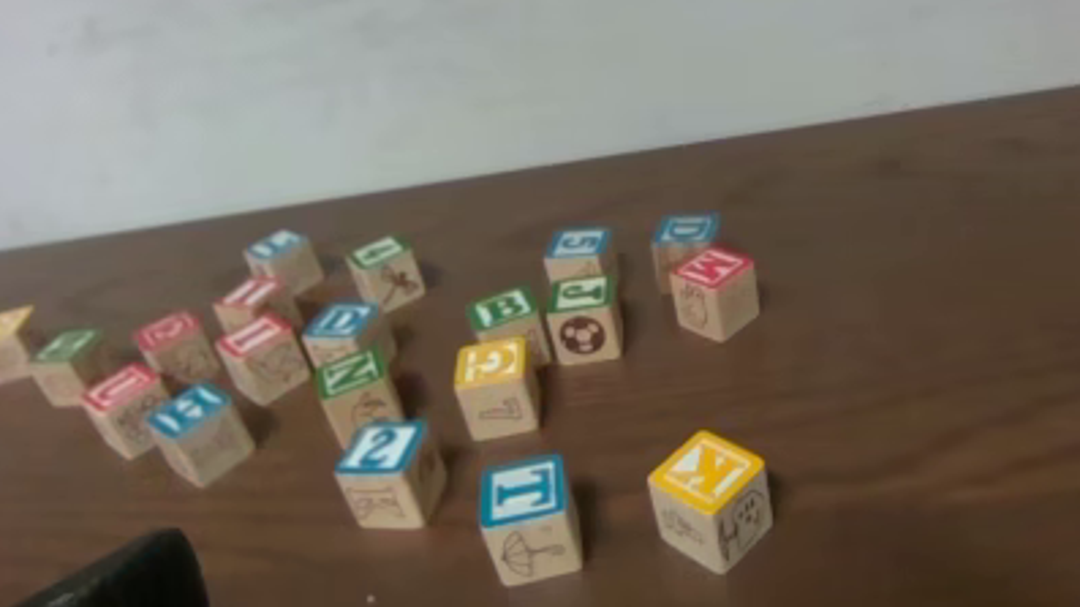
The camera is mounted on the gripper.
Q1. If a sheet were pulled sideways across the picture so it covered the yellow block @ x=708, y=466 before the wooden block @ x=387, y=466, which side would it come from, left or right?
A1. right

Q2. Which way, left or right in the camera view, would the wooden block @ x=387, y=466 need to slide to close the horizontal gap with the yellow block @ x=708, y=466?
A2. right

